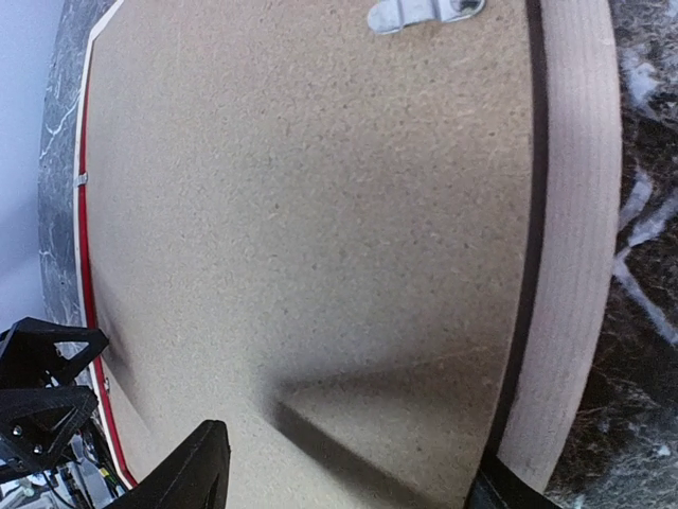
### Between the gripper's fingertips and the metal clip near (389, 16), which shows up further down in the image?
The gripper's fingertips.

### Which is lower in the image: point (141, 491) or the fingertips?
Point (141, 491).

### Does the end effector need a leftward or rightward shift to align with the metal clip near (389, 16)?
right

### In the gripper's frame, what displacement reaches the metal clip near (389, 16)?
Right by 1.5 centimeters / up by 10.9 centimeters / forward by 3.9 centimeters.

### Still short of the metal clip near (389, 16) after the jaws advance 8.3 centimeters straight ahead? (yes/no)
No.

